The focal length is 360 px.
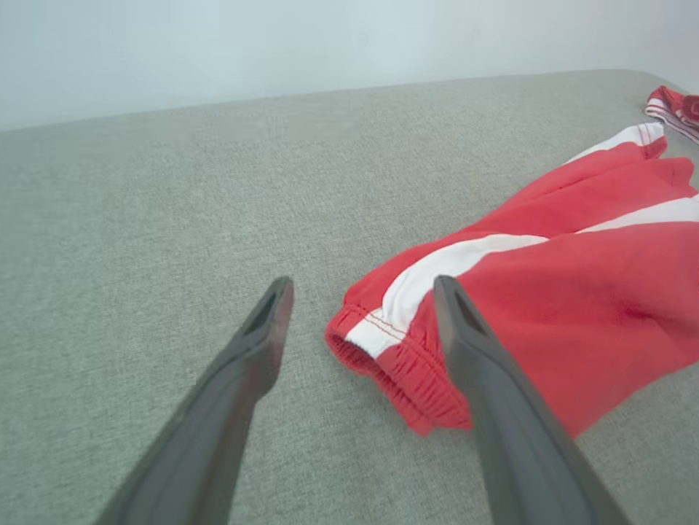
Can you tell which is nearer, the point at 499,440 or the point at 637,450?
the point at 499,440

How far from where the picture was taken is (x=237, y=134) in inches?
12.06

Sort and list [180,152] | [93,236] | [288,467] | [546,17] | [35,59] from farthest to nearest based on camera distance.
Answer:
[546,17]
[35,59]
[180,152]
[93,236]
[288,467]

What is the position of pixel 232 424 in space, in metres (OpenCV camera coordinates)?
(-0.023, 0.031, 0.067)

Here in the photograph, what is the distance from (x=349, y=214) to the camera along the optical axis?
248 millimetres

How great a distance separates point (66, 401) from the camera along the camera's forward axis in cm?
16.6

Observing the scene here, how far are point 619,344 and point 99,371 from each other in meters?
0.267

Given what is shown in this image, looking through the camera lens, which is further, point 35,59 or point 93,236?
point 35,59

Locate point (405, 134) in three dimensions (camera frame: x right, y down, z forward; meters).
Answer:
(0.051, -0.117, 0.321)

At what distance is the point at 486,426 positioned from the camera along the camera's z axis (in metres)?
0.068

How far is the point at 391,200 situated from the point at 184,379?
177 mm

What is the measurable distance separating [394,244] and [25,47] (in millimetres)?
479

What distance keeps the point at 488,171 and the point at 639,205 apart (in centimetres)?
11.2

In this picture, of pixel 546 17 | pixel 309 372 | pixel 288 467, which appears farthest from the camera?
pixel 546 17

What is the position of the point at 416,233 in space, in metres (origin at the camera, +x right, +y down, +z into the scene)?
(0.047, -0.020, 0.243)

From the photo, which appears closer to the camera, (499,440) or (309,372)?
(499,440)

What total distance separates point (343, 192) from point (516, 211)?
0.402 ft

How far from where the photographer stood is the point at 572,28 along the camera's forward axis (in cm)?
59.3

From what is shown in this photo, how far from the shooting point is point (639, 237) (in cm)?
19.0

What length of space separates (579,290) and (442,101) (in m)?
0.270

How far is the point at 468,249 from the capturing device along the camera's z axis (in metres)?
0.186

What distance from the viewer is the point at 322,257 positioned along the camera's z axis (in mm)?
225

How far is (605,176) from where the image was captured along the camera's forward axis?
0.254m
